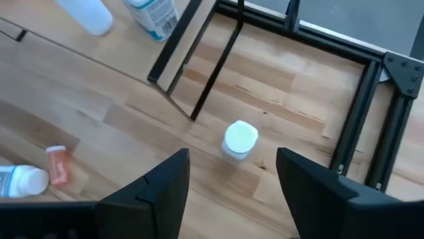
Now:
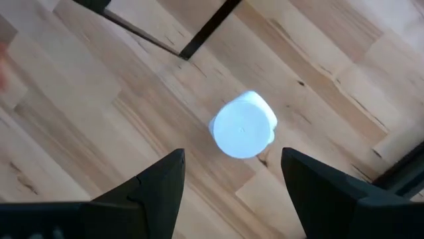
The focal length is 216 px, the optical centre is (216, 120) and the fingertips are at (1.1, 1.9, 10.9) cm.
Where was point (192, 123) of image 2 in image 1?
[208, 158]
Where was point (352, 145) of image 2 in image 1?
[310, 137]
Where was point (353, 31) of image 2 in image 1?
[279, 78]
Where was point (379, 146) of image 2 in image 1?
[324, 132]
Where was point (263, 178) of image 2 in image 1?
[266, 178]
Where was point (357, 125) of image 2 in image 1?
[306, 125]
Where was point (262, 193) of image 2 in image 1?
[270, 188]
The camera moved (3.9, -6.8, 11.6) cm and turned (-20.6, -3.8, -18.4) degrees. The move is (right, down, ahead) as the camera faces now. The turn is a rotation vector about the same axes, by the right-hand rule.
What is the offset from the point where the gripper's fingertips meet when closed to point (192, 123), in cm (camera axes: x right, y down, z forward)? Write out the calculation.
Match in image 1: (208, 158)
Lens distortion: small
Without the rotation = (208, 158) rotated by (20.6, 3.8, 18.4) degrees = (223, 79)
Disparity in y = 79 - 123 = -44 px
Pixels from centre = 79 - 120 = -41 px
Depth = (focal length * move down - pixels from centre * move ahead) / disparity = (216 * (-6.8) - (-41) * 11.6) / (-44) = (-1468.8 - (-475.6)) / (-44) = -993.2 / (-44) = 22.6 cm
Right of the camera = (x - centre x) * depth / focal length = (192 - 216) * 22.6 / 216 = -2.5 cm
Down from the camera = (y - centre y) * depth / focal length = (123 - 120) * 22.6 / 216 = 0.3 cm
Offset = (right, down, depth) - fingertips = (-2.5, 0.3, 22.6) - (1.1, 1.9, 10.9) = (-3.6, -1.6, 11.7) cm
If I closed now, would that point be between the fingertips? no
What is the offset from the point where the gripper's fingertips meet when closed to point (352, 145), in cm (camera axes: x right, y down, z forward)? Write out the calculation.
Match in image 1: (310, 137)
Lens distortion: small
Without the rotation = (310, 137) rotated by (20.6, 3.8, 18.4) degrees = (331, 92)
Disparity in y = 92 - 145 = -53 px
Pixels from centre = 92 - 120 = -28 px
Depth = (focal length * move down - pixels from centre * move ahead) / disparity = (216 * (-6.8) - (-28) * 11.6) / (-53) = (-1468.8 - (-324.8)) / (-53) = -1144 / (-53) = 21.6 cm
Right of the camera ~ 13.8 cm
Down from the camera ~ 2.6 cm
Offset = (right, down, depth) - fingertips = (13.8, 2.6, 21.6) - (1.1, 1.9, 10.9) = (12.7, 0.7, 10.7) cm
If I closed now, would that point be between the fingertips? no
